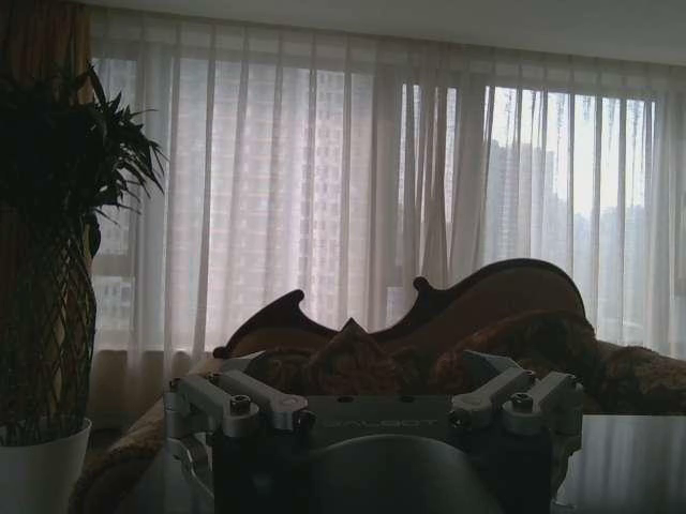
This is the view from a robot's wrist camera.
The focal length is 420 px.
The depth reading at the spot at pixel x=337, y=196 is 2.43 metres.
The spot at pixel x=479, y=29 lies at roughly 2.17 metres from the camera.
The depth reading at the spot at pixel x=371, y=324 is 2.43 metres.
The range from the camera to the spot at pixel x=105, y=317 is 2.33 metres.
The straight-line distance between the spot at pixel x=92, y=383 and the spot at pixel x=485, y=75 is 2.90 metres.
